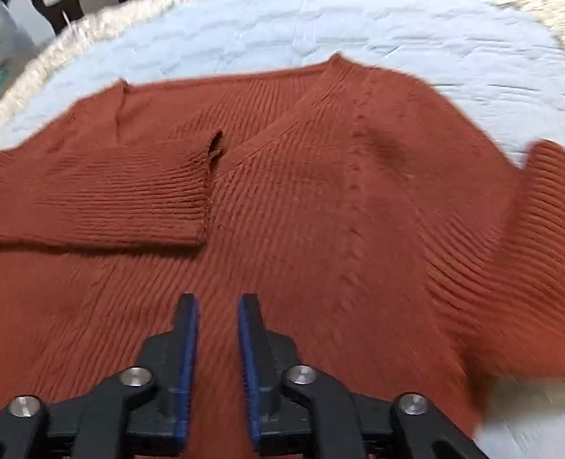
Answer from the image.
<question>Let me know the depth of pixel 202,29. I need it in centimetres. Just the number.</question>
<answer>32.3</answer>
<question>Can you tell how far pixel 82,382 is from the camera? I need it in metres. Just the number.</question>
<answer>0.136</answer>
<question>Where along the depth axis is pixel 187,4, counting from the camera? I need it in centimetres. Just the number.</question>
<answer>38.0</answer>
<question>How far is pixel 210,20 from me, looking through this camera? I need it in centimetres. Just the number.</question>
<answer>33.1</answer>
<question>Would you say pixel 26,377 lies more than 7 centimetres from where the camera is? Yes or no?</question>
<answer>yes</answer>
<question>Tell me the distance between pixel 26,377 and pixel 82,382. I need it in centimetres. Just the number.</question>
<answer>3.9</answer>
